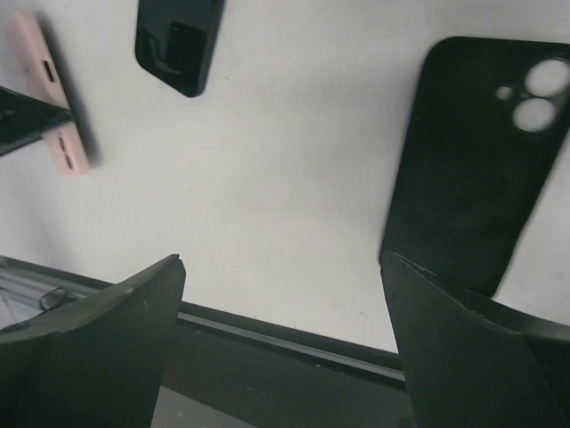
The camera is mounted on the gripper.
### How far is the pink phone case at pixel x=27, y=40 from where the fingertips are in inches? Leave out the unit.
13.1

